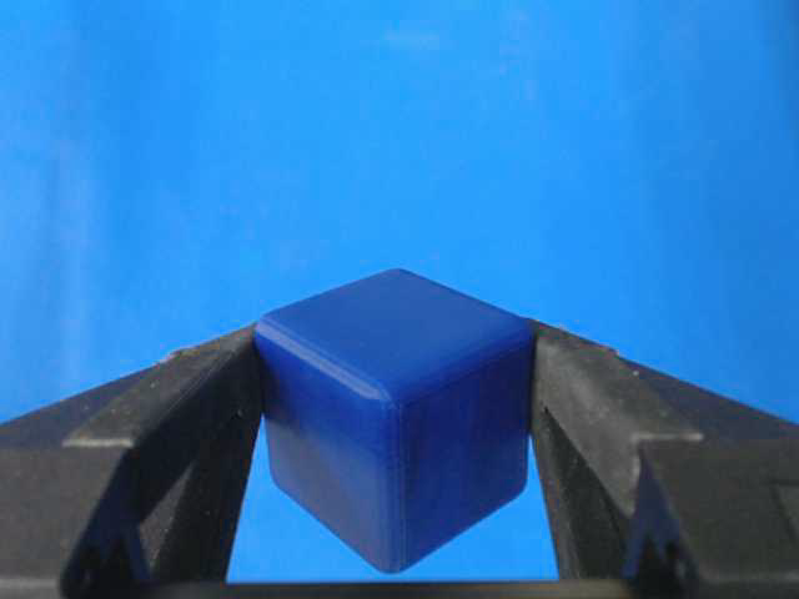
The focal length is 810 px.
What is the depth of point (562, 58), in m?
0.448
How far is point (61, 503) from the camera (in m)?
0.079
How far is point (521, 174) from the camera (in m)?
0.425
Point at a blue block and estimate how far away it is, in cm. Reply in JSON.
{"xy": [397, 374], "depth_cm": 13.1}
